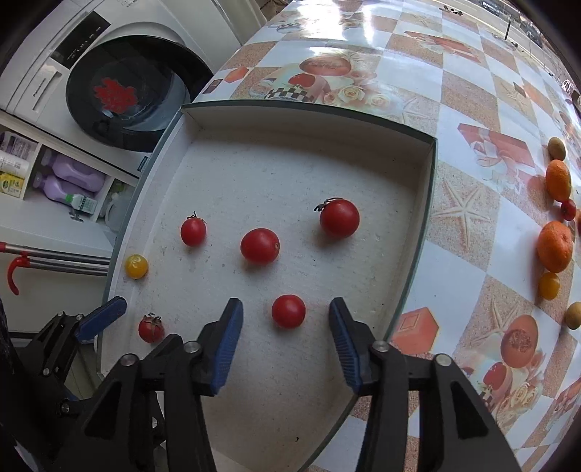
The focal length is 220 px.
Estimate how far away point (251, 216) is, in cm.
15.3
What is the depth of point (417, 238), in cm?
9.5
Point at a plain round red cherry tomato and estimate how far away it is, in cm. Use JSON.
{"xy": [259, 244], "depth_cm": 12.7}
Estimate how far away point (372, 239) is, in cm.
12.9
